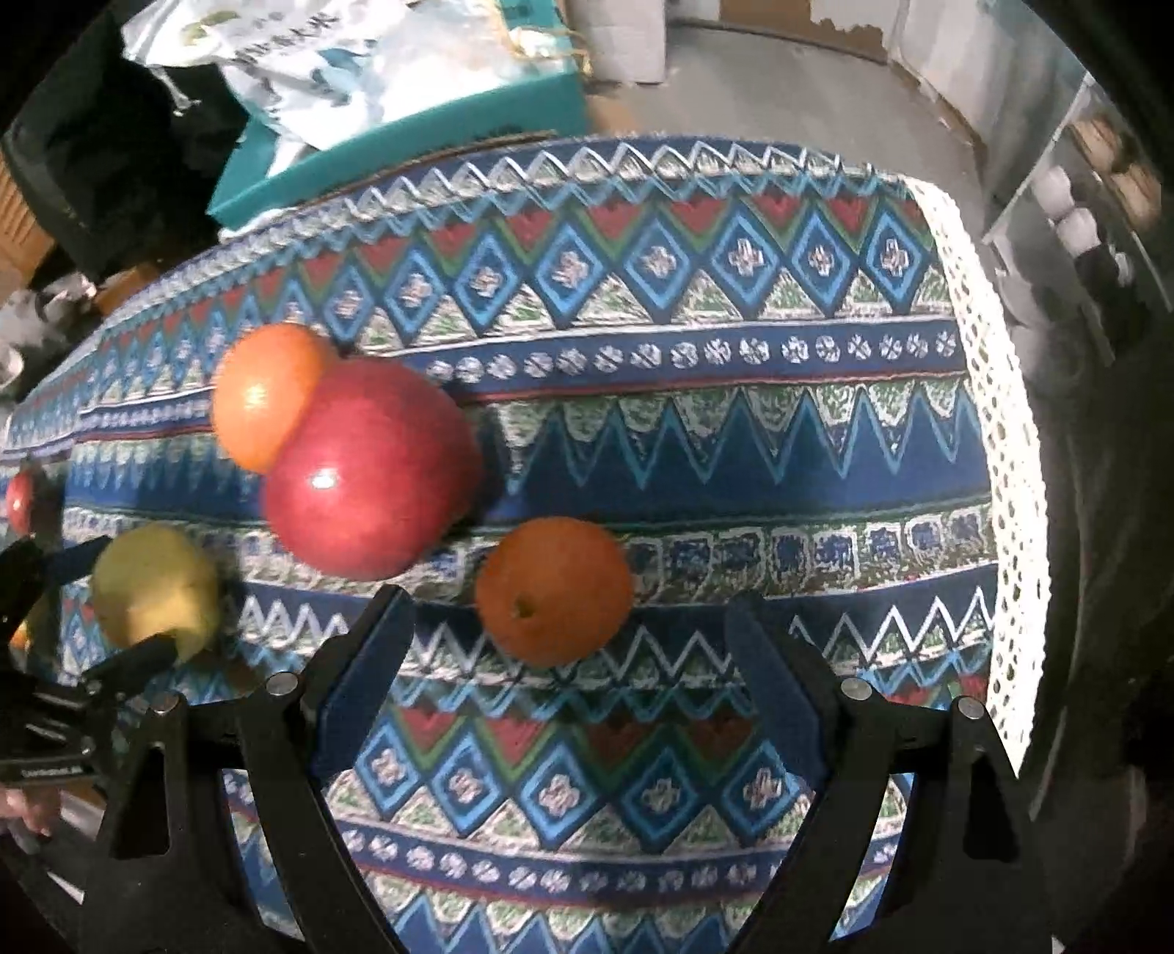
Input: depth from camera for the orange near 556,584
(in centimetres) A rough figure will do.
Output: ~12 cm
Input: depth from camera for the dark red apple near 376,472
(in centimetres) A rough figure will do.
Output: ~11 cm
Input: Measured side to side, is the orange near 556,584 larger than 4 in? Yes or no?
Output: no
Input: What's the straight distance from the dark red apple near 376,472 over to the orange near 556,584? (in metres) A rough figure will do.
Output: ~0.06 m
